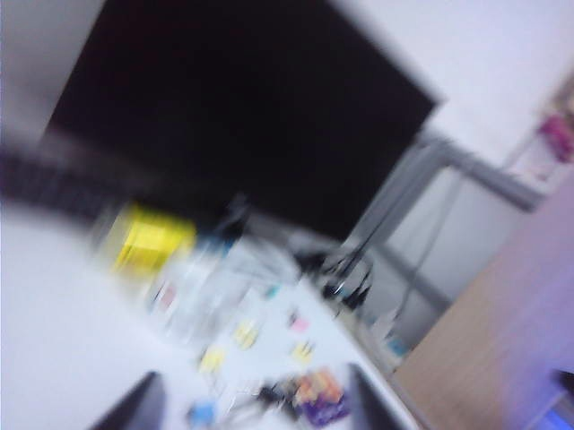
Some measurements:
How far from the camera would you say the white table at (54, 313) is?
14.8 inches.
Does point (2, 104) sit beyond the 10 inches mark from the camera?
Yes.
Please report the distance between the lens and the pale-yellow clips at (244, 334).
20.6 inches.
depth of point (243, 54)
20.4 inches.
